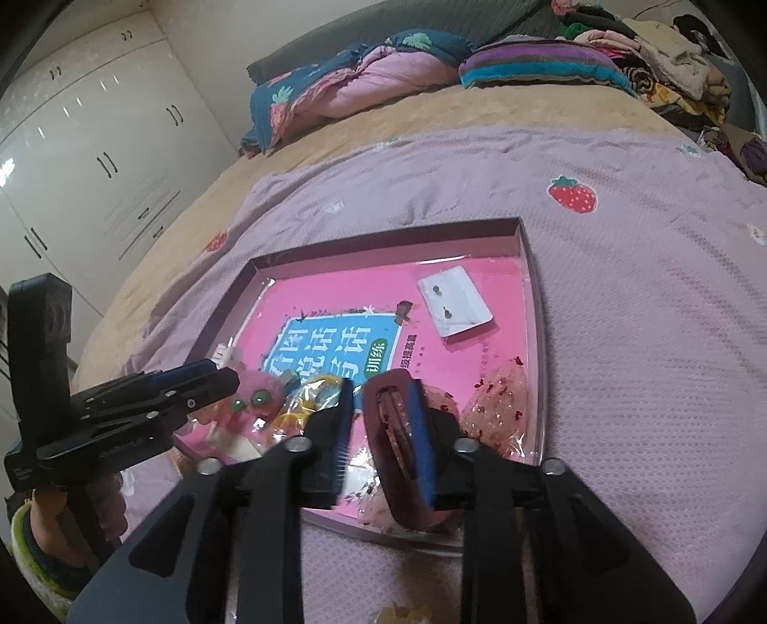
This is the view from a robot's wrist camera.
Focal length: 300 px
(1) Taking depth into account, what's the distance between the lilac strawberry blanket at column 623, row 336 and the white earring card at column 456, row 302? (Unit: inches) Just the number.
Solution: 5.1
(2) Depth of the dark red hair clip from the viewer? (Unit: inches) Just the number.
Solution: 5.4
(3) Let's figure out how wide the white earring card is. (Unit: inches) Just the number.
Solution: 1.6
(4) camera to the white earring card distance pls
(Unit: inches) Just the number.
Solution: 8.4
